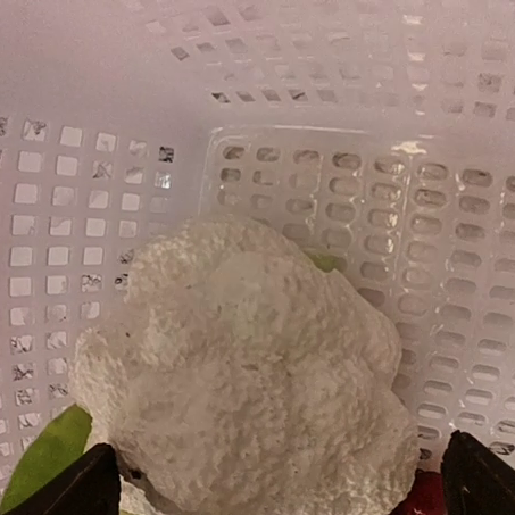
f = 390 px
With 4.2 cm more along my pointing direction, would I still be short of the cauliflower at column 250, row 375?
no
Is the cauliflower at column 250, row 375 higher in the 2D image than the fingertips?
yes
